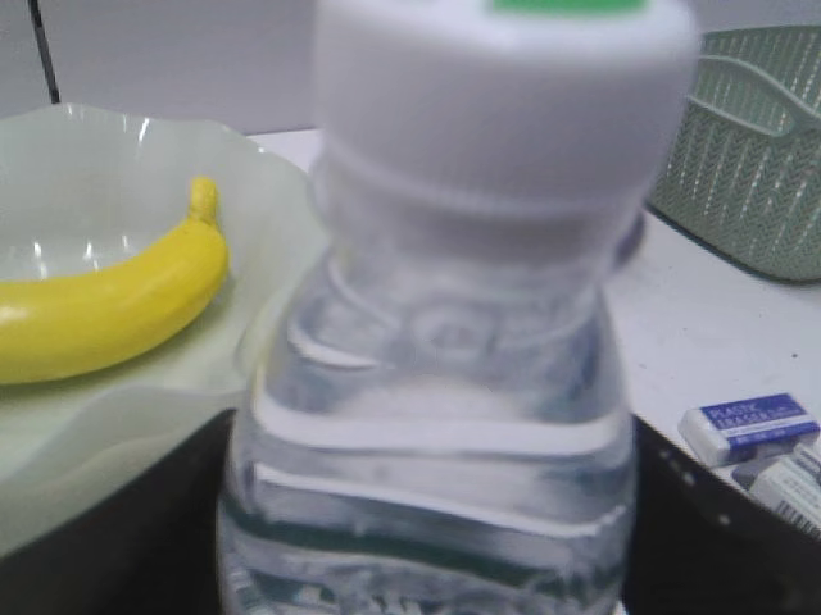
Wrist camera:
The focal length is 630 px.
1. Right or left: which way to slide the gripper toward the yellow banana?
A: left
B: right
A
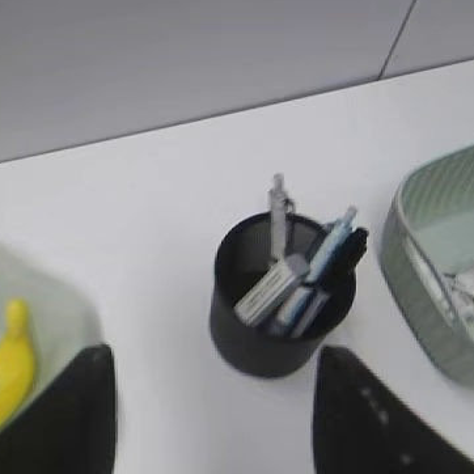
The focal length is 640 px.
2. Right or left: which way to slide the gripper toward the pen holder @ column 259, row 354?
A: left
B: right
B
